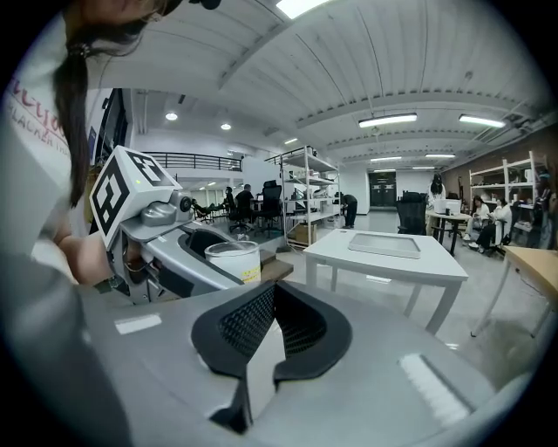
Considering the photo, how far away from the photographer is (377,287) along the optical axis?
1.169m

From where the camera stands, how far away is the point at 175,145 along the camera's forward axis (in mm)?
4859

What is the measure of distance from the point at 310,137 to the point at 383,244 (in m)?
3.652

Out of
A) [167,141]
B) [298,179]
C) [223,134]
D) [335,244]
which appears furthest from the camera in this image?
[223,134]

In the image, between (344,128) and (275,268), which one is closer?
(275,268)

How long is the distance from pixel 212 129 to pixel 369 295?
826.5cm

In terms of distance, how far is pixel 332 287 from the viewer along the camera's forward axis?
109.2 centimetres

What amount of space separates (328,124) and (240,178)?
254.85 inches

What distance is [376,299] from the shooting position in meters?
1.016

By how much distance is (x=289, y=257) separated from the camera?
2177 mm

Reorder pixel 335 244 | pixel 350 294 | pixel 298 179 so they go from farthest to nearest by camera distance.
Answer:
pixel 298 179
pixel 350 294
pixel 335 244

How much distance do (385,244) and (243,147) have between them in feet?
29.548

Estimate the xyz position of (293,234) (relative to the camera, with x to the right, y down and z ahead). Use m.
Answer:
(0.265, 0.241, 2.513)

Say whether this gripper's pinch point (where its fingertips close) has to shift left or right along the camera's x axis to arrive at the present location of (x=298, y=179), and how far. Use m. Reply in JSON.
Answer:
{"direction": "right", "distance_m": 0.345}

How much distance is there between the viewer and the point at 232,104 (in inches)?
68.99

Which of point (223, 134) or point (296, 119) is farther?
point (223, 134)

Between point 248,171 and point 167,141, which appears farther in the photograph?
point 248,171

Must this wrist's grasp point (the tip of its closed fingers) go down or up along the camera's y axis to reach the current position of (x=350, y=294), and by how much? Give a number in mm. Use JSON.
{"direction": "down", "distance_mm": 705}

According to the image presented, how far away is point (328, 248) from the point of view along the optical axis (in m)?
0.675

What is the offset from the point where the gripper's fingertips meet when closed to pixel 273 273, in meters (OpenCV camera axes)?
(-0.072, 0.602, 1.493)

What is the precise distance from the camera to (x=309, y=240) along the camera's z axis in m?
2.237

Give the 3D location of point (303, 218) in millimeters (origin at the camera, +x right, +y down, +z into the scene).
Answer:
(432, -57, 2320)

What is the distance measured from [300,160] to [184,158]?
246.85 inches

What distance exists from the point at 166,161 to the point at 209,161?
7.465 ft

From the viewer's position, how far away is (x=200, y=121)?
15.690 feet

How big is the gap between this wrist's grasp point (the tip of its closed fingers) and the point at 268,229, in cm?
260.8

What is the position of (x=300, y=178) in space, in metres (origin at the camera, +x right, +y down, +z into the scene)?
(0.367, -0.767, 2.252)
